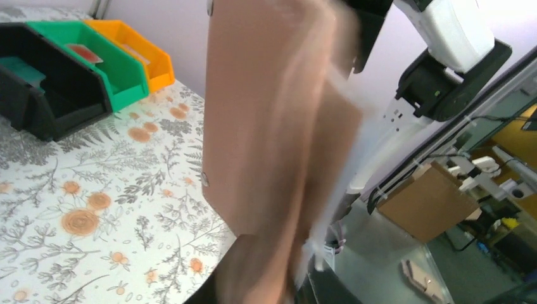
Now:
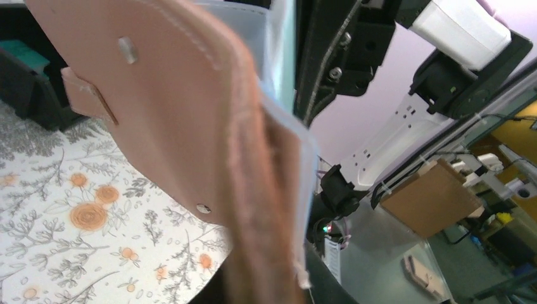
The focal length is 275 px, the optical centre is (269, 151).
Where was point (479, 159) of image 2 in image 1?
[474, 162]
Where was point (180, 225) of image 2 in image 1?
[172, 230]
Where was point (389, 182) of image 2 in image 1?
[385, 187]
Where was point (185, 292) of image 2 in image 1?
[175, 295]
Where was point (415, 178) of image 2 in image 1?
[410, 182]
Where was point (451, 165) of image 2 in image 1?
[447, 169]
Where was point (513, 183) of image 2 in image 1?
[507, 184]
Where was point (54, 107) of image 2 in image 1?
[48, 118]
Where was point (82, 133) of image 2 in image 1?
[76, 143]
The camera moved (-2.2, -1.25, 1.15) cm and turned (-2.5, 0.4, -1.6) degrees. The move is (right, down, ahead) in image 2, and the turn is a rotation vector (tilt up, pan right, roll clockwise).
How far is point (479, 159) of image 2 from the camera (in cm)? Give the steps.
In image 1: (474, 162)
Lens distortion: small
With the camera's turn undone = (474, 162) rotated by (2.5, -0.4, 1.6) degrees = (471, 156)
Parallax in x = 471 - 479 = -8 px, too small to triangulate
Depth by eye ≈ 79.6 cm
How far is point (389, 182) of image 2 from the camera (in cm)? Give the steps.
In image 1: (385, 187)
Lens distortion: small
With the camera's turn undone = (385, 187) rotated by (2.5, -0.4, 1.6) degrees = (381, 178)
Parallax in x = 381 - 389 = -8 px, too small to triangulate
Depth by eye ≈ 88.4 cm
